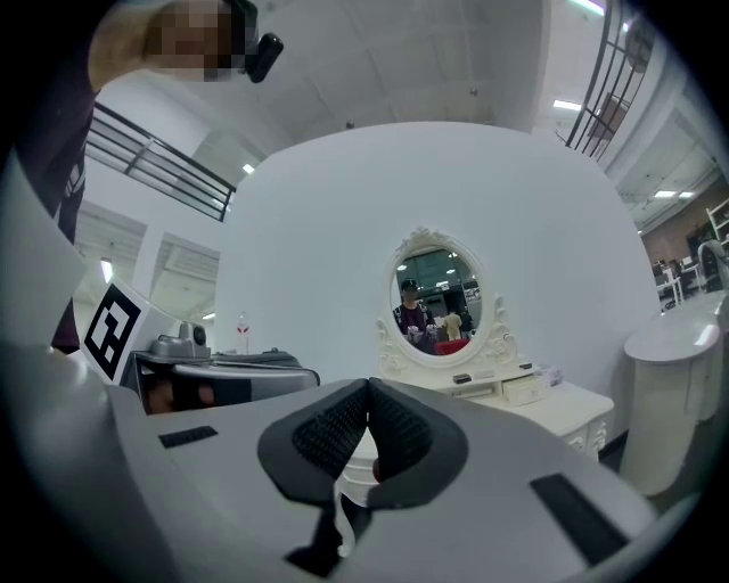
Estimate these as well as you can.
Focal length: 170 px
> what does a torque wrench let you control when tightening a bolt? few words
How much torque is applied
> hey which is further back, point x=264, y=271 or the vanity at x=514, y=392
point x=264, y=271
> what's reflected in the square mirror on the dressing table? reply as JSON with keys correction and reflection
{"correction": "the mirror is oval, not square", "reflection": "a person in a dark cap and dark top, with a room behind"}
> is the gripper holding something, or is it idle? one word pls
Idle
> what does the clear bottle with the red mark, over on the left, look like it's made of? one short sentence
It looks like clear plastic.
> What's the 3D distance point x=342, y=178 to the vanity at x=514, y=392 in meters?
1.65
